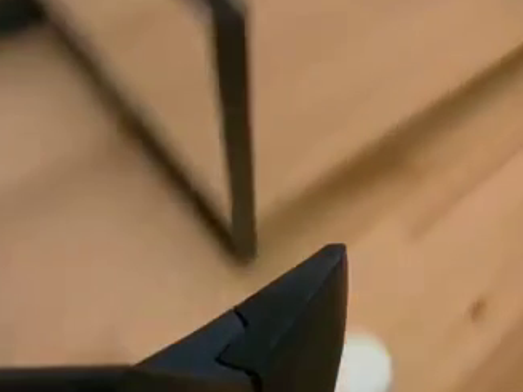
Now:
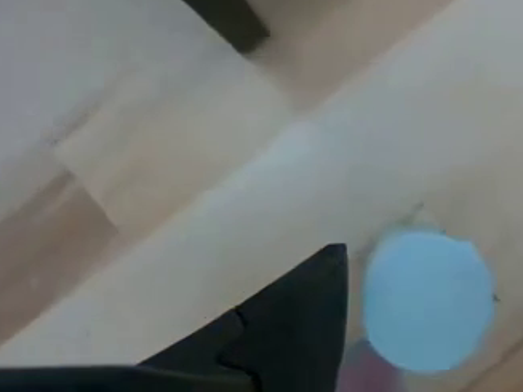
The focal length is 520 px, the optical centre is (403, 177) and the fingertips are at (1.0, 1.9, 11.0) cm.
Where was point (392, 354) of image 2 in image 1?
out of view
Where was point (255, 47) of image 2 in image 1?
[247, 264]
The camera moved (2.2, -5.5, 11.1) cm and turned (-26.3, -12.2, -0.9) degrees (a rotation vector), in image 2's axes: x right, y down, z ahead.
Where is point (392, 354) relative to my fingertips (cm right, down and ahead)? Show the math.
Same point in image 1: out of view, so can't triangulate
Estimated depth: about 9.5 cm
Right of the camera = (x - centre x) * depth / focal length = (392 - 403) * 9.5 / 520 = -0.2 cm
Down from the camera = (y - centre y) * depth / focal length = (354 - 177) * 9.5 / 520 = 3.2 cm
Offset = (right, down, depth) - fingertips = (-0.2, 3.2, 9.5) - (1.0, 1.9, 11.0) = (-1.2, 1.3, -1.5) cm
Between the fingers? yes
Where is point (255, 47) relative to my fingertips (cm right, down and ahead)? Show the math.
Same point in image 1: (247, 264)
Lens distortion: small
With the camera's turn undone = (247, 264) rotated by (26.3, 12.2, 0.9) degrees = (362, 19)
Parallax in x = 362 - 255 = 107 px
Pixels from centre = 362 - 403 = -41 px
Depth = (focal length * move right - pixels from centre * move ahead) / parallax = (520 * 2.2 - (-41) * 11.1) / 107 = (1144 - (-455.1)) / 107 = 1599.1 / 107 = 14.9 cm
Right of the camera = (x - centre x) * depth / focal length = (255 - 403) * 14.9 / 520 = -4.2 cm
Down from the camera = (y - centre y) * depth / focal length = (47 - 177) * 14.9 / 520 = -3.7 cm
Offset = (right, down, depth) - fingertips = (-4.2, -3.7, 14.9) - (1.0, 1.9, 11.0) = (-5.2, -5.6, 3.9) cm
Between the fingers? no
